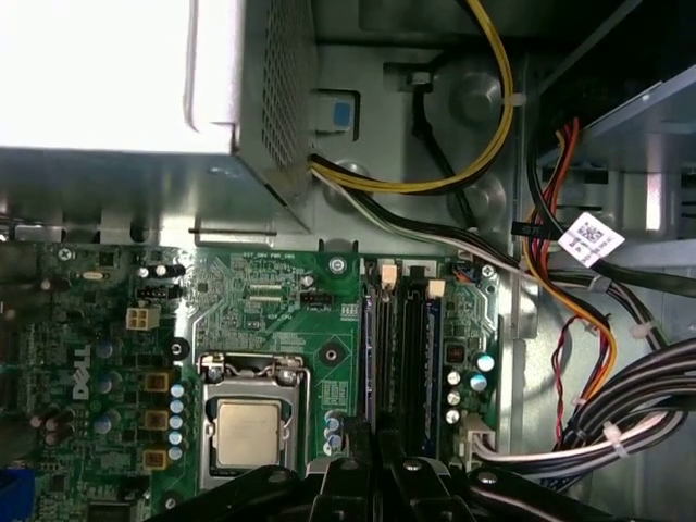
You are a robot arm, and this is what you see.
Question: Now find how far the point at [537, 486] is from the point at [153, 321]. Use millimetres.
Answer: 171

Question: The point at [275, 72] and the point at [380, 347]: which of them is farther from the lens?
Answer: point at [380, 347]

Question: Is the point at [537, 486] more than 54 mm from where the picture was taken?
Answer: Yes.

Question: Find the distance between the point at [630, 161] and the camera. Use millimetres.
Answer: 196

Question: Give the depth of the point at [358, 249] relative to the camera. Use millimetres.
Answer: 218

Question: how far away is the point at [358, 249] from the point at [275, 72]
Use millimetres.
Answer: 125

